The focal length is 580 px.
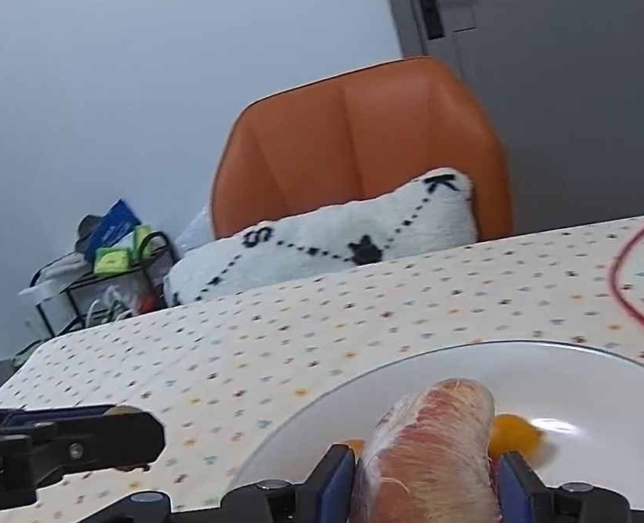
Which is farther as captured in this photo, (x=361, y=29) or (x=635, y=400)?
(x=361, y=29)

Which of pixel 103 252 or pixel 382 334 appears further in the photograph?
pixel 103 252

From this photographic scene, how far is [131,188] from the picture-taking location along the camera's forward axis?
2.161m

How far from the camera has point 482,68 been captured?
170.0cm

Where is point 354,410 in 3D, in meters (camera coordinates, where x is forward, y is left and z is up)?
(0.281, -0.015, -0.074)

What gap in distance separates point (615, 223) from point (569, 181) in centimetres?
144.7

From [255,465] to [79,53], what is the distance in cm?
215.4

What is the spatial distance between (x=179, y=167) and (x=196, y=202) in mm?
142

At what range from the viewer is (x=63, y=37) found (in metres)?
1.971

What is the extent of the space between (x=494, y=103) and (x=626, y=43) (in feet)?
1.564

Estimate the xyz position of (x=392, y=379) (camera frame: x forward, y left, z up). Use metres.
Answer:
(0.288, -0.035, -0.059)

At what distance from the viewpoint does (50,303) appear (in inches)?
88.17

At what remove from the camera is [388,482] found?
11.2 cm

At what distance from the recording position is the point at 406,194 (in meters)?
0.867

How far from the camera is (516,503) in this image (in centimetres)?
9.5

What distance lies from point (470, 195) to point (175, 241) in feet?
5.145

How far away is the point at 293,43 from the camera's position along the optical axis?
5.964 feet

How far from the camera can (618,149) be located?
5.551 ft

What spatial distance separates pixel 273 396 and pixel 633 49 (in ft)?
5.620

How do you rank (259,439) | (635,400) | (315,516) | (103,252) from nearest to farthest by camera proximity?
1. (315,516)
2. (635,400)
3. (259,439)
4. (103,252)

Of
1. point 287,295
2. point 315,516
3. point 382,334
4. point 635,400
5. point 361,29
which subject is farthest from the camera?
point 361,29

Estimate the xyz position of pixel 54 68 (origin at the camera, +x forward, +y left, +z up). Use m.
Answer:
(2.029, 1.075, 0.767)

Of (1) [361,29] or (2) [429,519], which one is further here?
(1) [361,29]
